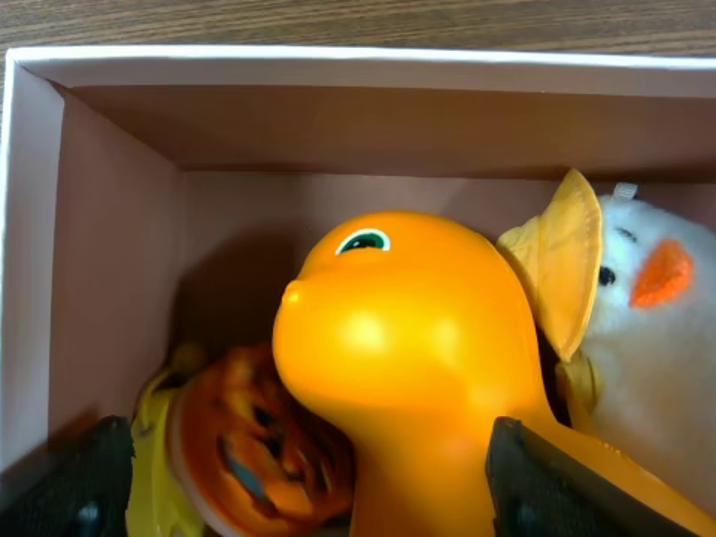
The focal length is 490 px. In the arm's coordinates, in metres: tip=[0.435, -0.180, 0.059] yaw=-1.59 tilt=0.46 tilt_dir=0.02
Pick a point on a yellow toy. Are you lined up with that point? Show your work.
Yellow toy: pixel (406, 337)
Going straight down, the gripper lands at: (309, 417)
Error right in the picture: about 0.021 m
Error up in the picture: about 0.019 m
Picture right, in the arm's axes = (cos(yaw), sin(yaw)) = (cos(-1.59), sin(-1.59)) = (-0.019, -1.000)
Picture up, in the arm's axes = (-sin(yaw), cos(yaw)) = (1.000, -0.019)
Move = error right * picture right + error up * picture up = 0.021 * (-0.019, -1.000) + 0.019 * (1.000, -0.019) = (0.019, -0.021) m
Target = tip + move = (0.435, -0.180) + (0.019, -0.021) = (0.454, -0.201) m
Distance to move = sqrt(0.019^2 + (-0.021)^2) = 0.028 m
Lined up (within 0.02 m)? 0.028 >= 0.02, so no
